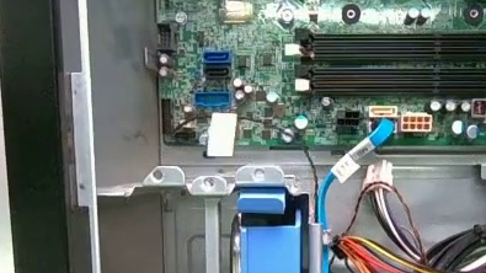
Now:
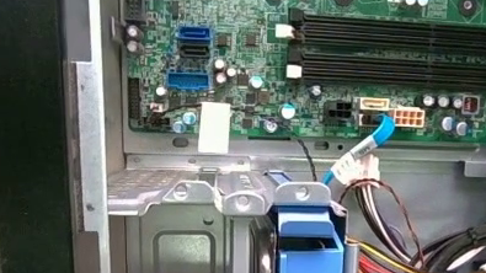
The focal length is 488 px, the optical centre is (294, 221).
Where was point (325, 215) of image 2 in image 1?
[281, 195]
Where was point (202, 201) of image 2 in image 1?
[175, 183]
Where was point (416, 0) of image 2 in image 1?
[420, 13]
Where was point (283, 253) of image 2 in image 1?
[244, 229]
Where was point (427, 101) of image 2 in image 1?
[434, 106]
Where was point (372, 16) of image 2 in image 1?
[378, 31]
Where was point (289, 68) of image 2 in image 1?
[297, 82]
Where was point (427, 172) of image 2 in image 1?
[445, 177]
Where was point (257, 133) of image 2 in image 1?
[276, 143]
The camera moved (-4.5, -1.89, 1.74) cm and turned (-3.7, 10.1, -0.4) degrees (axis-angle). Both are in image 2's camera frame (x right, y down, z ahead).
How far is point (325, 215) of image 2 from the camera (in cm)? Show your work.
In image 1: (281, 195)
Lens distortion: small
Without the rotation = (281, 195) rotated by (3.7, -10.1, 0.4) degrees = (194, 162)
Shift in x = 194 − 325 = -131 px
Pixels from centre = 194 − 294 = -100 px
Depth = (focal length × move right − pixels from centre × move ahead) / shift = (488 × (-4.5) − (-100) × 1.74) / (-131) = (-2196 − (-174)) / (-131) = -2022 / (-131) = 15.4 cm
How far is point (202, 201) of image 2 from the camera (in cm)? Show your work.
In image 1: (175, 183)
Lens distortion: small
Without the rotation = (175, 183) rotated by (3.7, -10.1, 0.4) degrees = (78, 146)
Shift in x = 78 − 202 = -124 px
Pixels from centre = 78 − 294 = -216 px
Depth = (focal length × move right − pixels from centre × move ahead) / shift = (488 × (-4.5) − (-216) × 1.74) / (-124) = (-2196 − (-375.84)) / (-124) = -1820.16 / (-124) = 14.7 cm
